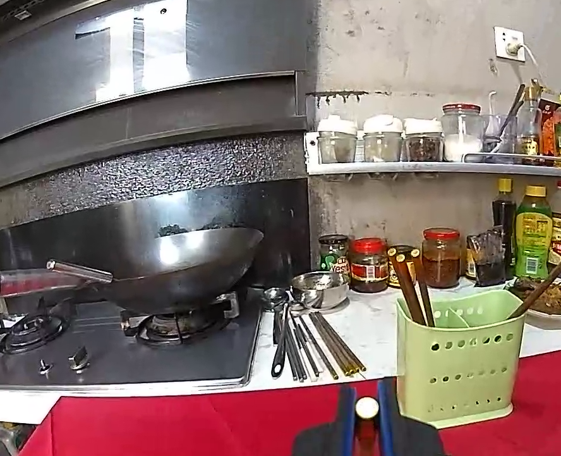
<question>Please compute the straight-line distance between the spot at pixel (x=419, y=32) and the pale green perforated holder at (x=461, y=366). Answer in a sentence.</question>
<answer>The Euclidean distance from the spot at pixel (x=419, y=32) to the pale green perforated holder at (x=461, y=366) measures 79.3 cm.</answer>
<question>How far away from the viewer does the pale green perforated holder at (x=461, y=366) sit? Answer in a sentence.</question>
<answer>Looking through the camera, the pale green perforated holder at (x=461, y=366) is about 35.3 cm away.</answer>
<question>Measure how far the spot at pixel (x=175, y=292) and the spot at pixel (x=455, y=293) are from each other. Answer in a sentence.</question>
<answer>The vector from the spot at pixel (x=175, y=292) to the spot at pixel (x=455, y=293) has a length of 59.5 cm.</answer>
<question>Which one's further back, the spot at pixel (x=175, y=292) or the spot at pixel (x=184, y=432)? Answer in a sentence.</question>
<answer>Comparing the spot at pixel (x=184, y=432) and the spot at pixel (x=175, y=292), the more distant object is the spot at pixel (x=175, y=292).</answer>
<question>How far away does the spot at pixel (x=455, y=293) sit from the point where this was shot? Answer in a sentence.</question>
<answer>The z-distance from the camera to the spot at pixel (x=455, y=293) is 79.9 cm.</answer>
